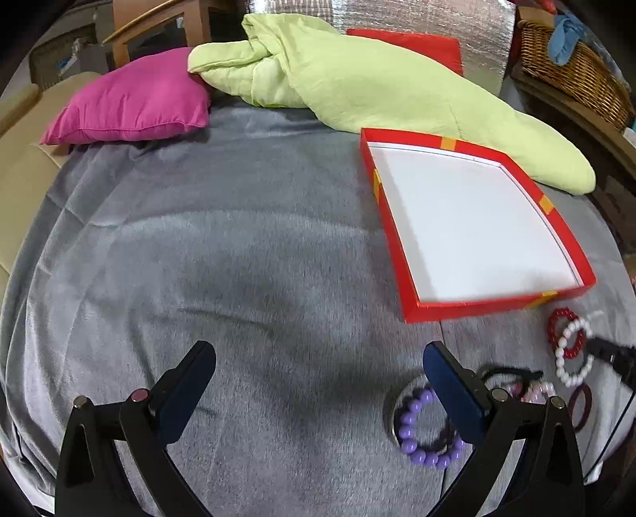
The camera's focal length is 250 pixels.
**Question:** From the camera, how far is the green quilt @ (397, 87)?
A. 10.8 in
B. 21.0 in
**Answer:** A

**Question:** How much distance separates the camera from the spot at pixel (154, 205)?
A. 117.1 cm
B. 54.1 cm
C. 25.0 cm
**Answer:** C

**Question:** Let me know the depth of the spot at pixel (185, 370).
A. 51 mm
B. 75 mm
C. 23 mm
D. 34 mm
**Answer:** B

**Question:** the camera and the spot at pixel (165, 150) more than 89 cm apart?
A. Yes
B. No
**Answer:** B

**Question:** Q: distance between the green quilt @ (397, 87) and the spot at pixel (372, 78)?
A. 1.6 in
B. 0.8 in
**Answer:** A

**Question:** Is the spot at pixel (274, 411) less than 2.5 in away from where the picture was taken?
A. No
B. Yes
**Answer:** A

